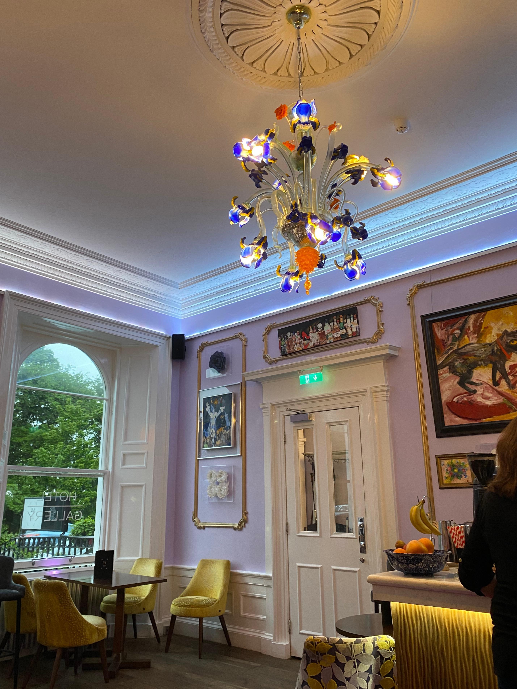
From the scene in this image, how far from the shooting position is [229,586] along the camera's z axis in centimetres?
568

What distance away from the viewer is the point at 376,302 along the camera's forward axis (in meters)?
5.08

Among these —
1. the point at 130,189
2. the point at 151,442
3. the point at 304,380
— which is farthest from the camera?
the point at 151,442

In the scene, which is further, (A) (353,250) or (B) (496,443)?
(B) (496,443)

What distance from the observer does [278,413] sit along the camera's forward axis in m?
5.64

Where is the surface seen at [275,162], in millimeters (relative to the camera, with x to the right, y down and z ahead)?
(93, -989, 2947)

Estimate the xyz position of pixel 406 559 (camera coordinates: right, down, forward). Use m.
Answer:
(0.56, 0.82, 2.07)

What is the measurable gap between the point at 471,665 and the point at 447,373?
9.33 ft

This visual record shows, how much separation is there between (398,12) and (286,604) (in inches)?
191

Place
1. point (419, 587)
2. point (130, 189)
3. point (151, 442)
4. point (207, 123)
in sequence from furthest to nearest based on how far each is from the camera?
point (151, 442), point (130, 189), point (207, 123), point (419, 587)

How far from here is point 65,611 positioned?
413 cm

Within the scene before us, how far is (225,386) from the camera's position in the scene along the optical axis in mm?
6268

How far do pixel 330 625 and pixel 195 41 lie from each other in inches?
183

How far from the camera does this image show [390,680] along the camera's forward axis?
2.01 m

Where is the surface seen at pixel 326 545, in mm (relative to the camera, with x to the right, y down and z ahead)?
(621, 1841, 4992)

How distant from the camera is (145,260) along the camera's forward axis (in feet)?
19.4

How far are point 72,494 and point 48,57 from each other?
15.1 feet

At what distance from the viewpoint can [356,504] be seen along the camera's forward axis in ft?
15.9

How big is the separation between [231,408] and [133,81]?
364 cm

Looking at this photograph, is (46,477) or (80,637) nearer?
(80,637)

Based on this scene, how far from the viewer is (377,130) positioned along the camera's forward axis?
387 centimetres

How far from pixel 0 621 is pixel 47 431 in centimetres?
189

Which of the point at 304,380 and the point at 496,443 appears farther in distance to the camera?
the point at 304,380
